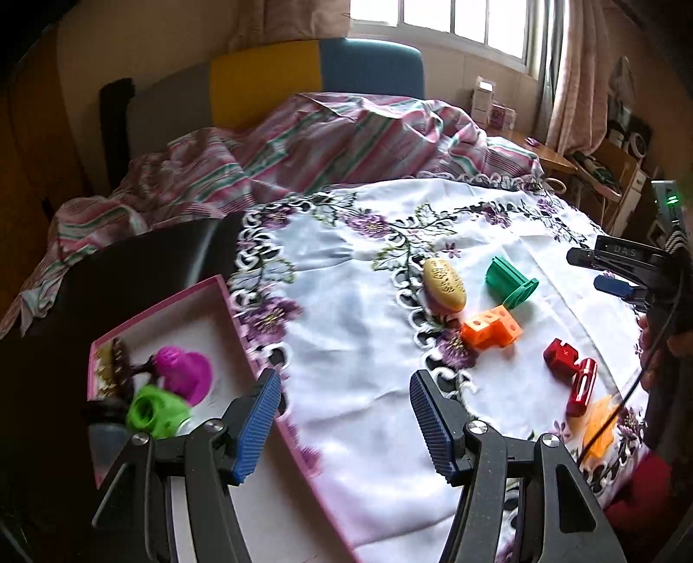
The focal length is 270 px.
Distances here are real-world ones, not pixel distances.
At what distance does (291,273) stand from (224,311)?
0.295ft

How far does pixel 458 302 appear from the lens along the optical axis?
0.259 meters

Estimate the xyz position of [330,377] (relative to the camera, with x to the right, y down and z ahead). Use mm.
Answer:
(-12, 65, 225)

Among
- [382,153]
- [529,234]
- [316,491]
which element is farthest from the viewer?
[382,153]

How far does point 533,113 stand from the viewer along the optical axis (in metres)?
0.973

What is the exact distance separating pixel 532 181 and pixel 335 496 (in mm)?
737

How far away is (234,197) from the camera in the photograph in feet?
1.704

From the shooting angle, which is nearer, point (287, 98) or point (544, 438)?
point (544, 438)

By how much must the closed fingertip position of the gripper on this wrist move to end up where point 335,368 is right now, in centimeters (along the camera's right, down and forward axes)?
(-0.7, 2.3, 10.0)

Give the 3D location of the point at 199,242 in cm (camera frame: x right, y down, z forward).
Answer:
(-22.8, -9.6, 37.0)

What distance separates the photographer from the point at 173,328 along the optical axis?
25.0 centimetres

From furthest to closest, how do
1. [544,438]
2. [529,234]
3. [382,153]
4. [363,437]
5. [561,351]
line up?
[382,153]
[529,234]
[561,351]
[363,437]
[544,438]

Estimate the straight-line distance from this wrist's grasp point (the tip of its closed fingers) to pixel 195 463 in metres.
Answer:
0.086

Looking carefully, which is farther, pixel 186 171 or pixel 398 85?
pixel 398 85

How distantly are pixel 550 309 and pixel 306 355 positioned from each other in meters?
0.312

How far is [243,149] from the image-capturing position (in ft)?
1.907

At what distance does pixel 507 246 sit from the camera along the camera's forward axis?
1.138 ft

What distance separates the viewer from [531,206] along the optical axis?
0.444 metres

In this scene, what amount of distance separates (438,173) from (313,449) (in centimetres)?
53.0

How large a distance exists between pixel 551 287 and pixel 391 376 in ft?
0.915

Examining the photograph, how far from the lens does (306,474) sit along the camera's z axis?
0.468 feet

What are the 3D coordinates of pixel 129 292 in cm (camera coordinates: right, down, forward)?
(-32.3, -1.7, 30.4)

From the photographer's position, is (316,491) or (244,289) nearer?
(316,491)

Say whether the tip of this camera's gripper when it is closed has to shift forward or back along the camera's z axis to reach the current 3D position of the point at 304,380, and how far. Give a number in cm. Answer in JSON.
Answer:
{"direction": "forward", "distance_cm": 9.1}

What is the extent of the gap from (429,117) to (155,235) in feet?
2.198

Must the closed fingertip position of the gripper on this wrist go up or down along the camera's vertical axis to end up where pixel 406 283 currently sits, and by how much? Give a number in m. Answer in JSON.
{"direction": "up", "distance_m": 0.057}

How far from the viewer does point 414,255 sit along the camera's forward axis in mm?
330
